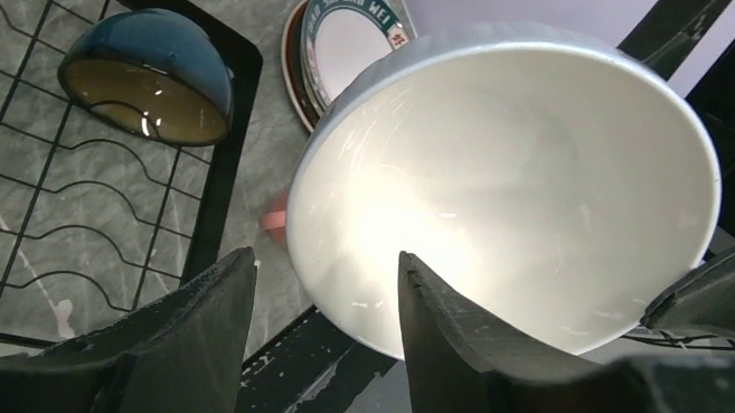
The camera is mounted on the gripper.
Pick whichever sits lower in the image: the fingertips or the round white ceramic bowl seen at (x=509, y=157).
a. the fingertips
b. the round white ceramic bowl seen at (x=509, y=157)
a
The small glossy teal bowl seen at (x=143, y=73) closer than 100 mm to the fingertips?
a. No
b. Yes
a
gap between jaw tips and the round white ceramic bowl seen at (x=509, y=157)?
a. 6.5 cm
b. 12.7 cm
a
